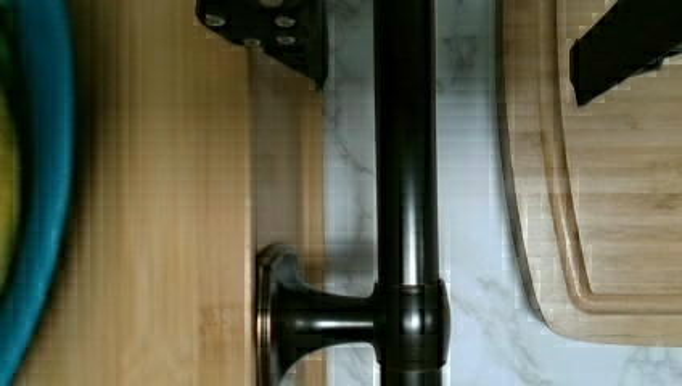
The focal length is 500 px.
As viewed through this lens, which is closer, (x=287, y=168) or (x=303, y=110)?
(x=287, y=168)

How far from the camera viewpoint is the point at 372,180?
263 mm

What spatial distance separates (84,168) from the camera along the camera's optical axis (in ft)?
0.450

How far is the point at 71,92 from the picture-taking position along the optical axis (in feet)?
0.379

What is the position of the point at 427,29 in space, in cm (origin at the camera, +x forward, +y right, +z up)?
(17.3, 2.7, 5.5)

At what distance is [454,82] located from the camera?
0.846ft

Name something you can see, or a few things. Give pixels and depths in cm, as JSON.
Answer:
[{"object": "drawer", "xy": [290, 161], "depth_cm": 21.5}, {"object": "cutting board", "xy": [612, 200], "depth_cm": 23.2}, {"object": "plate", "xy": [31, 161], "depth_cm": 11.9}, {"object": "handle", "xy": [407, 161], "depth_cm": 17.0}]

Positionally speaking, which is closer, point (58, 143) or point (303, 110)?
point (58, 143)

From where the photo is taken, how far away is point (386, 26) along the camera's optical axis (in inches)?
6.81

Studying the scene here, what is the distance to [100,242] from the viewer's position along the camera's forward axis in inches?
5.35

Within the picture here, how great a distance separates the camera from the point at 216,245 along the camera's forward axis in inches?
5.23

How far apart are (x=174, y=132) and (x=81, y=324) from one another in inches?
2.29

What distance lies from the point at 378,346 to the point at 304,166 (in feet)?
0.330

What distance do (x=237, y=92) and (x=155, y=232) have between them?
0.144 feet

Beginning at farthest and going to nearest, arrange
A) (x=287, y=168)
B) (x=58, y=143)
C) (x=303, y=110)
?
(x=303, y=110) > (x=287, y=168) > (x=58, y=143)

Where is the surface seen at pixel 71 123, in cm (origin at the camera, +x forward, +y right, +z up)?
(11.7, -6.5, 1.5)

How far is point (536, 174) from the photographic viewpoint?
9.30 inches

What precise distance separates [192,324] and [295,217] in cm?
9.1
